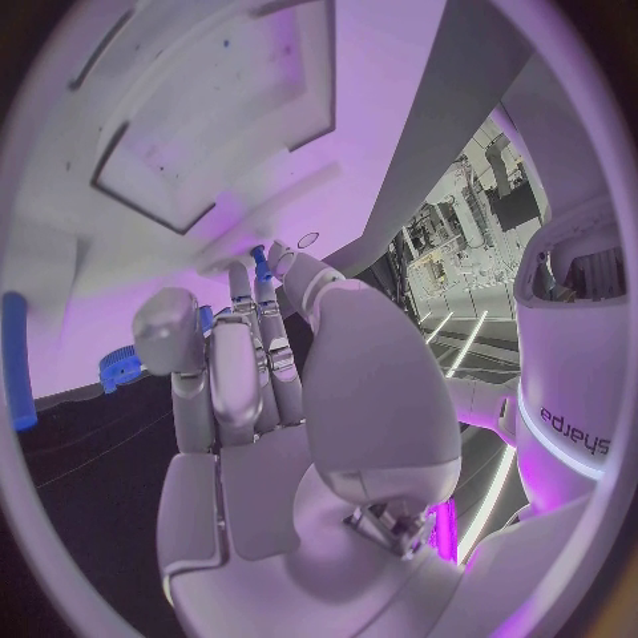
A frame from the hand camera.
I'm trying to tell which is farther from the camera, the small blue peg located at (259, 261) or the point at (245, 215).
The small blue peg located at (259, 261)

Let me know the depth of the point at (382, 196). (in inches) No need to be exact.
Roughly 7 inches

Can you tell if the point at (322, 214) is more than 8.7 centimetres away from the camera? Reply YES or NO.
YES

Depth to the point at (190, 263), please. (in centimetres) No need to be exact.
Roughly 10 centimetres

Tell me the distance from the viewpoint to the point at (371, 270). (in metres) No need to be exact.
Roughly 0.70 metres

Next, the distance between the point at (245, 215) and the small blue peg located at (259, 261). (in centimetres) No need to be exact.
Roughly 4 centimetres

